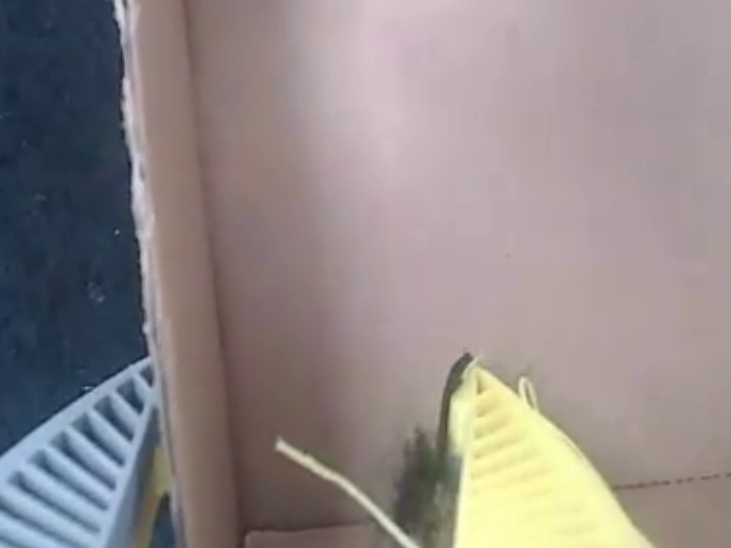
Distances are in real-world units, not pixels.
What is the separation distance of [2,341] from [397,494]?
0.069 m

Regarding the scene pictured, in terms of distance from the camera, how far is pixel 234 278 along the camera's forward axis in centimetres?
14.7

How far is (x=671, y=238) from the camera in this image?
0.154m

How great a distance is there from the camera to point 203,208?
0.463 ft

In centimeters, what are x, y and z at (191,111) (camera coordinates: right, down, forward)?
(-2.8, -2.6, 13.9)

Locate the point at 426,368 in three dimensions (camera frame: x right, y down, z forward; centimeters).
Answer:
(1.0, 1.5, 14.5)

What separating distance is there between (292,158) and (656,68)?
6.2 centimetres

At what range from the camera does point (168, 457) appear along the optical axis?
0.354ft

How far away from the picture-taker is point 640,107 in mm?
152

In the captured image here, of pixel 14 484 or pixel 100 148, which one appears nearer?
pixel 14 484

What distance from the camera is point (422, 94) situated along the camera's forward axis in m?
0.148

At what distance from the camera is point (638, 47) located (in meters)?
0.151

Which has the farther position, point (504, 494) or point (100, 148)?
point (100, 148)

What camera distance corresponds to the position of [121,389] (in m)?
0.114

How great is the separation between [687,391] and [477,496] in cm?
6.8

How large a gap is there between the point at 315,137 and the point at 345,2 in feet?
0.074

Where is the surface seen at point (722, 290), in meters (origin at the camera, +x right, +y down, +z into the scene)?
(0.059, 0.003, 0.155)

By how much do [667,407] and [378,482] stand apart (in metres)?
0.051

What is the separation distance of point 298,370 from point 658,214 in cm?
6.5

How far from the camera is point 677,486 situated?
5.98 inches
